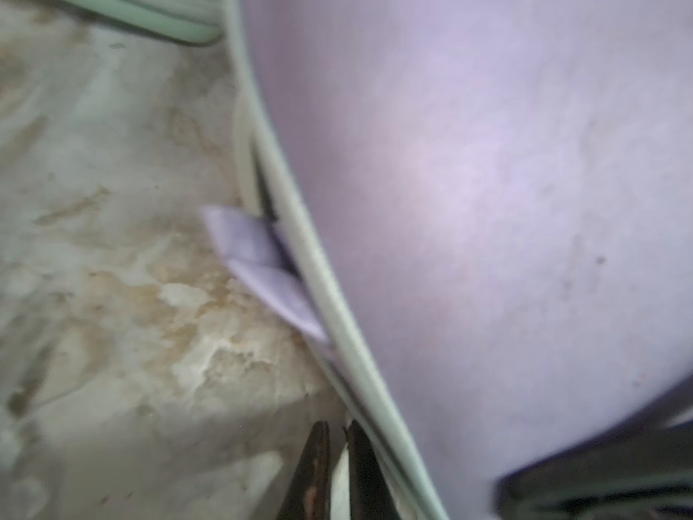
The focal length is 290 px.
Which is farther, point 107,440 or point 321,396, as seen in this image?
point 321,396

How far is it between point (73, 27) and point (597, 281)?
14.9 centimetres

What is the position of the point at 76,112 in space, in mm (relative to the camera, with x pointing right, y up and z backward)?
(-78, 40, -84)

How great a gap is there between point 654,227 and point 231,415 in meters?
0.106

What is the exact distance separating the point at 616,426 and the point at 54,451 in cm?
12.4

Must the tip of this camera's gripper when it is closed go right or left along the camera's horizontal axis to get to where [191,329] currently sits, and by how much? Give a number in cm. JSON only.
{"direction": "left", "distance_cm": 4.4}

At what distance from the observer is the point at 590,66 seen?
4.9cm

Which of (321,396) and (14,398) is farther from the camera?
(321,396)

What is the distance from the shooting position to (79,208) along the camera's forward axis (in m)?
0.079

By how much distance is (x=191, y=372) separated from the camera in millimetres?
82

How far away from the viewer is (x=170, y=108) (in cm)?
9.6

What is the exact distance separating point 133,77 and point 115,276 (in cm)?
6.0

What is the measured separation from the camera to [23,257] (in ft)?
0.236

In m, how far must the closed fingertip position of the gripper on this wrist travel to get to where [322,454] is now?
0.018

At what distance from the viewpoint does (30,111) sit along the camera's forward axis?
3.12 inches

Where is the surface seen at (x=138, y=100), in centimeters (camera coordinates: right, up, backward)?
(-6.6, 4.7, -9.2)

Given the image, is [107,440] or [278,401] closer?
[107,440]

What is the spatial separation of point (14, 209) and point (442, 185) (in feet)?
0.340

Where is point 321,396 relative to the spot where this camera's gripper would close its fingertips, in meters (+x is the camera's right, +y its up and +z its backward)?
(-0.007, 0.010, -0.004)

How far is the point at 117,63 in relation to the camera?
9.2 centimetres

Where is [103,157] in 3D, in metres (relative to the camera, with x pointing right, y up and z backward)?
(-0.071, 0.028, -0.085)

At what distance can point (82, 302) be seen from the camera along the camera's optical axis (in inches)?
2.95

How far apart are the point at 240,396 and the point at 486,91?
9.3cm

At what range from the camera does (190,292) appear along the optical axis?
0.285 feet
